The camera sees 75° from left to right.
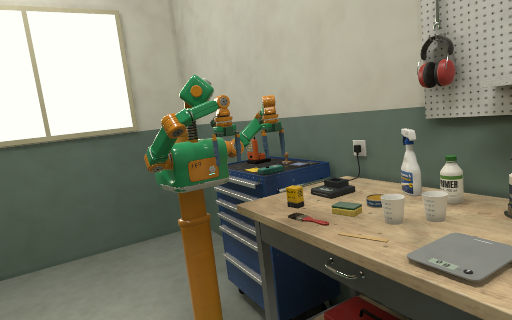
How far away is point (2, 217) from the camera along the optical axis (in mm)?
3165

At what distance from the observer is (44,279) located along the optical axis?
311.4 centimetres

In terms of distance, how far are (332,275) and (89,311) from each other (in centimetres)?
214.7

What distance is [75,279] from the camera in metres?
3.038

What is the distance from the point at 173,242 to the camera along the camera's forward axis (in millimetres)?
3691

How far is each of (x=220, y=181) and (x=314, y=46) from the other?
101.4 cm

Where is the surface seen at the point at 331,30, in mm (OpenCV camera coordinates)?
(406, -697, 1798)

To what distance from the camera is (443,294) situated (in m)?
0.704

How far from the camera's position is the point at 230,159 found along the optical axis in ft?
10.393

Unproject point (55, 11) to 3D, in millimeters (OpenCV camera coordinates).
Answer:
(-1952, -1446, 3252)

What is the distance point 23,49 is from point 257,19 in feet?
7.620

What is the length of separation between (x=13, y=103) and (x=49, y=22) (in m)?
0.852

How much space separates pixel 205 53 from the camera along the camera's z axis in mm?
3265

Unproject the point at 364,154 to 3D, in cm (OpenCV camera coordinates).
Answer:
(56.2, -2.9, 173.1)

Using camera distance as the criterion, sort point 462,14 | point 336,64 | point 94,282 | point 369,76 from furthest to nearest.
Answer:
point 94,282 > point 336,64 > point 369,76 > point 462,14

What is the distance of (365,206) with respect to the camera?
1291mm

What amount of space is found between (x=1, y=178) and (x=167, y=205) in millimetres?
1614

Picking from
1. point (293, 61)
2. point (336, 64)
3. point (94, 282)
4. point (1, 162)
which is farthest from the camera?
point (1, 162)

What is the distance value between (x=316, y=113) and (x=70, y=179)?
2.718m

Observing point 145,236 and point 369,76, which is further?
point 145,236

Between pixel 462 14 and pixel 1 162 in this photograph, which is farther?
pixel 1 162

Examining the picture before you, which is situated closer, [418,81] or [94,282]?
[418,81]

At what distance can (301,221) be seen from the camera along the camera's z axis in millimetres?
1204
